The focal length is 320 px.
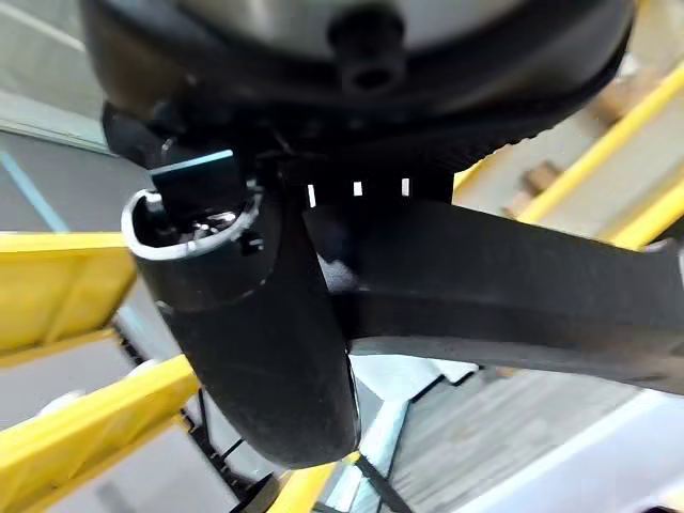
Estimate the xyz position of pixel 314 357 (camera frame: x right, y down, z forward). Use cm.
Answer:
(-0.7, 2.4, 8.5)

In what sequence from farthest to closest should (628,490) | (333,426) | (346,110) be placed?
(628,490)
(333,426)
(346,110)

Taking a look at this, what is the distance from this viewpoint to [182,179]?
6.2 centimetres

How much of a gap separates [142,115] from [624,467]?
1.636 ft

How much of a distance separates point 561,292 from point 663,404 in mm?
371

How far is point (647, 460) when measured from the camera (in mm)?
326

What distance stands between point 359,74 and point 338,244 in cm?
5.4

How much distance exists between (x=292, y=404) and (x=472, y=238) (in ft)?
0.241

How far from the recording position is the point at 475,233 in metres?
0.102

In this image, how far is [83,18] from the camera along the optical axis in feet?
0.150

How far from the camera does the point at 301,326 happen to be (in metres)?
0.079

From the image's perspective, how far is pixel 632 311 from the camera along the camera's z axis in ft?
0.351

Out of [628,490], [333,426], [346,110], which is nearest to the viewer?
[346,110]

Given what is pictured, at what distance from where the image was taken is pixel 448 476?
4.617 feet

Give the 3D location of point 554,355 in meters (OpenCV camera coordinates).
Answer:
(0.078, 0.033, 0.119)

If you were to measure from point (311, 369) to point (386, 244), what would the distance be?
0.043 metres

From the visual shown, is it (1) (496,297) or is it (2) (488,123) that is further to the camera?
(1) (496,297)

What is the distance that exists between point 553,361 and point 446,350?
0.154 feet

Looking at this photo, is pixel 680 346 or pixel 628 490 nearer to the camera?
pixel 680 346

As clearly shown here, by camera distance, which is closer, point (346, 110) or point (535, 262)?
point (346, 110)

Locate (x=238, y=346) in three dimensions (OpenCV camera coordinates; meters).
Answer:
(-0.025, 0.019, 0.077)

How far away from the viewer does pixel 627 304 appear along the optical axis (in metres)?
0.107

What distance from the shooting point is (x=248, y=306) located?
0.071 metres
